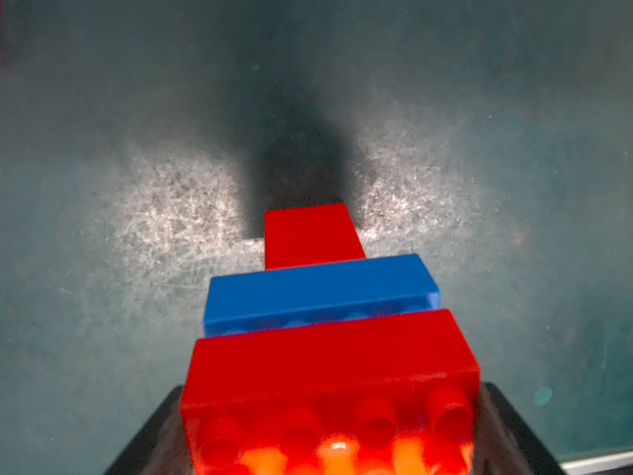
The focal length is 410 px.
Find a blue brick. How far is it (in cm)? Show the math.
Position in the image: (388, 285)
Opposite edges: (205, 307), (433, 280)
Size in pixels = sqrt((433 - 205)^2 + (307 - 280)^2) = 230 px
Physical size: about 5.6 cm
Depth = focal length * physical size / size in pixels = 410 * 5.6 / 230 = 10.0 cm
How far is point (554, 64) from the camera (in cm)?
14.8
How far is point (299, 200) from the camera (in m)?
0.154
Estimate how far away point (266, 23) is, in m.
0.131
